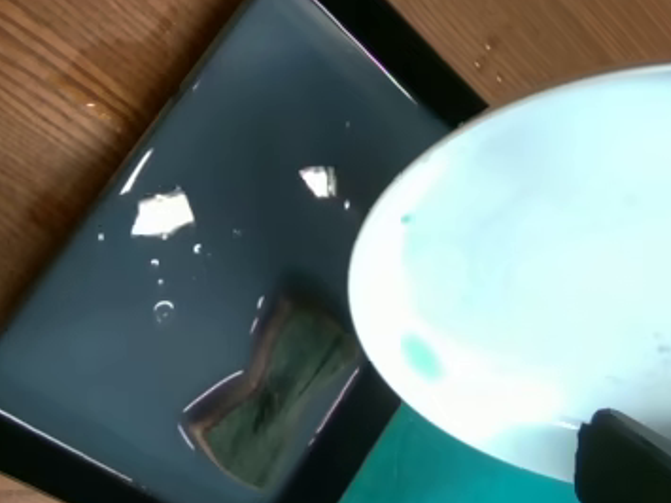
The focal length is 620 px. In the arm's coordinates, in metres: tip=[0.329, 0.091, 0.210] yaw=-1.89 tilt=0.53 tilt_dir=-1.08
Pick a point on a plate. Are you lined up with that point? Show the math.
Plate: at (656, 237)
Where the gripper would land: (115, 254)
Error right in the picture ≈ 0.130 m
Error up in the picture ≈ 0.023 m
Picture right, in the arm's axes = (cos(yaw), sin(yaw)) = (cos(-1.89), sin(-1.89)) = (-0.314, -0.949)
Picture up, in the arm's axes = (-sin(yaw), cos(yaw)) = (0.949, -0.314)
Move = error right × picture right + error up × picture up = 0.130 × (-0.314, -0.949) + 0.023 × (0.949, -0.314) = (-0.019, -0.131) m
Target = tip + move = (0.329, 0.091) + (-0.019, -0.131) = (0.310, -0.040) m
Distance to move = √((-0.019)² + (-0.131)²) = 0.132 m
Lined up (within 0.02 m)? 0.132 ≥ 0.02, so no
